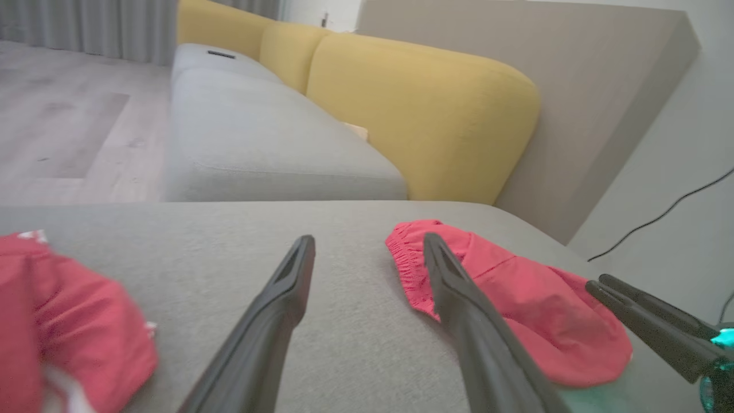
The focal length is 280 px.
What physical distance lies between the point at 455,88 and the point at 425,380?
700 mm

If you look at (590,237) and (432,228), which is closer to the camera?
(432,228)

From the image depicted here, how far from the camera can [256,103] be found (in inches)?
33.48

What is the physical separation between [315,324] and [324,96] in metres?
1.298

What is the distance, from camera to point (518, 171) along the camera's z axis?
2.901 ft

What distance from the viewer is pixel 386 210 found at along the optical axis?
1.522 feet

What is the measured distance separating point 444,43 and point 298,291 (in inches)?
51.93

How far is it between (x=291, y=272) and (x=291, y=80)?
1823mm

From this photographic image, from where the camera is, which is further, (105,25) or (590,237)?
(105,25)

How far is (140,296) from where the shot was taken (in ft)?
0.673

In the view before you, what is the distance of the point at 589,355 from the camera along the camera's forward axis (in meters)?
0.275

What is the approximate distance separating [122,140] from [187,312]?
1419 millimetres

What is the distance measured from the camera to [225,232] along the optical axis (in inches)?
11.84

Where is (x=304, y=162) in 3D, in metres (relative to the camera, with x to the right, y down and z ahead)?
(-0.138, -0.127, 0.626)

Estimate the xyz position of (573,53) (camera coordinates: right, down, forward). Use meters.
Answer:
(0.571, -0.458, 0.745)

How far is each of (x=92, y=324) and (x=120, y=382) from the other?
0.117ft

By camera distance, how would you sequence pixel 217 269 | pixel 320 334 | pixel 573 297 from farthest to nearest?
pixel 573 297, pixel 217 269, pixel 320 334

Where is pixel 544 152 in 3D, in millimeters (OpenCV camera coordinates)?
(526, -198, 818)

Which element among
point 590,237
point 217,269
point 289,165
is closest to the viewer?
point 217,269

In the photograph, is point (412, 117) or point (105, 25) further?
point (105, 25)

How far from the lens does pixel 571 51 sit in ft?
2.458

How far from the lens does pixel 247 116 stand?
735 mm

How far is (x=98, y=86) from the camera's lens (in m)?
1.705
